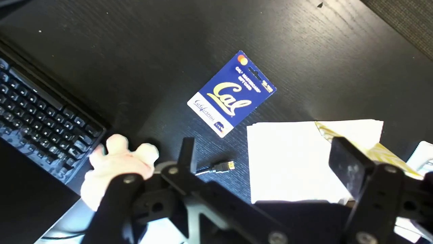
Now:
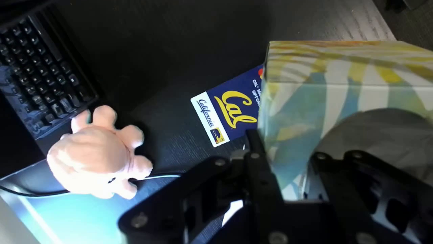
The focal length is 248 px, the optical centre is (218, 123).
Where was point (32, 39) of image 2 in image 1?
[31, 99]
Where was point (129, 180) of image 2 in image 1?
hidden
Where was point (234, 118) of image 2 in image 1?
[231, 106]
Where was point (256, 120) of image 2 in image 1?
[250, 101]
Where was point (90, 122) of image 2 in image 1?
[106, 153]
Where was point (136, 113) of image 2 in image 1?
[144, 131]
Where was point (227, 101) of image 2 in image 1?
[219, 93]
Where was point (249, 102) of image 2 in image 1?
[238, 88]
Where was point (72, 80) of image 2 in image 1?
[78, 122]
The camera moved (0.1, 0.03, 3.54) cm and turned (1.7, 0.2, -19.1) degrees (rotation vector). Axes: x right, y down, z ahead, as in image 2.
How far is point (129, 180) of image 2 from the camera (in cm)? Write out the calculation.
Match in image 1: hidden, so can't triangulate
Depth by eye ≈ 47.3 cm
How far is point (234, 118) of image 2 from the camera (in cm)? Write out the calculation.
Match in image 1: (231, 106)
Lens distortion: small
Corrected for the turn = (231, 106) rotated by (-1.7, -0.2, 19.1) degrees = (234, 118)
Parallax in x = 234 - 234 = 0 px, too small to triangulate
Depth by eye ≈ 40.9 cm
